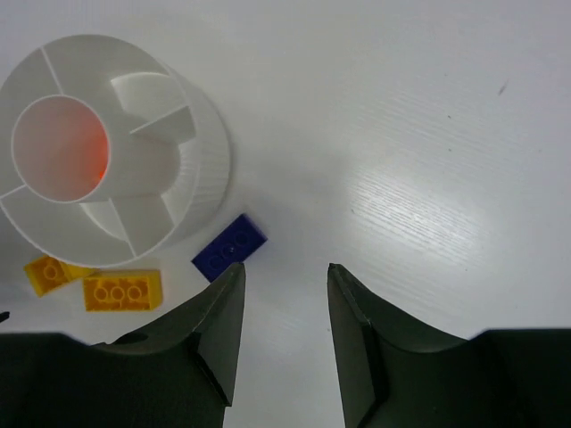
**Question:** Would you say the dark blue brick is less than 240 mm from the gripper's fingertips?
(1) Yes
(2) No
**Answer:** (1) Yes

